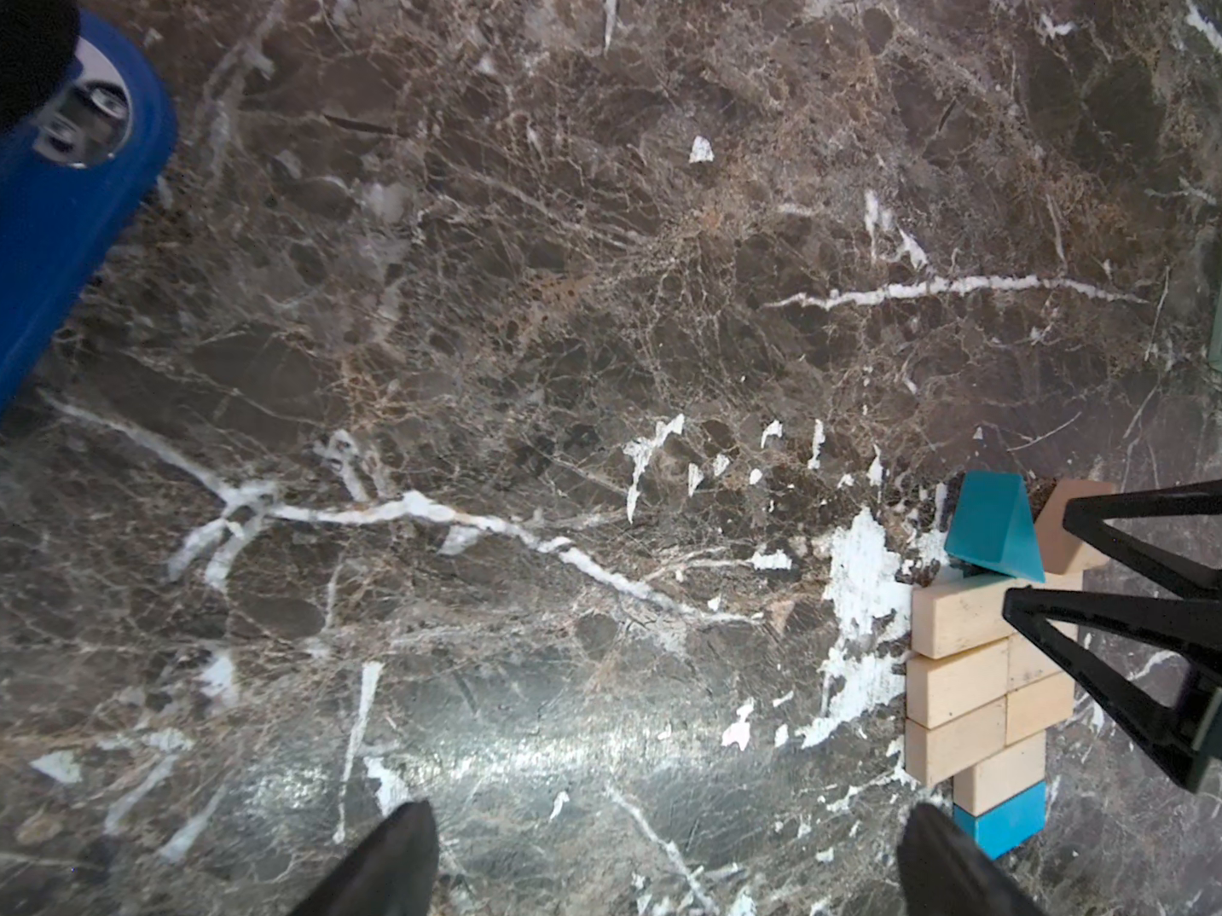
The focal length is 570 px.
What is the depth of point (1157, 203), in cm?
33.9
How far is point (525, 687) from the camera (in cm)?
20.3
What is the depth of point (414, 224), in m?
0.173
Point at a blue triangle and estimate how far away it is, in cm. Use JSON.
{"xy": [988, 538], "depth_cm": 27.5}
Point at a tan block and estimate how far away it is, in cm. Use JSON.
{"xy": [966, 740], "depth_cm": 29.2}
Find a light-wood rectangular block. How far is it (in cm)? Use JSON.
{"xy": [1000, 776], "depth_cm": 30.8}
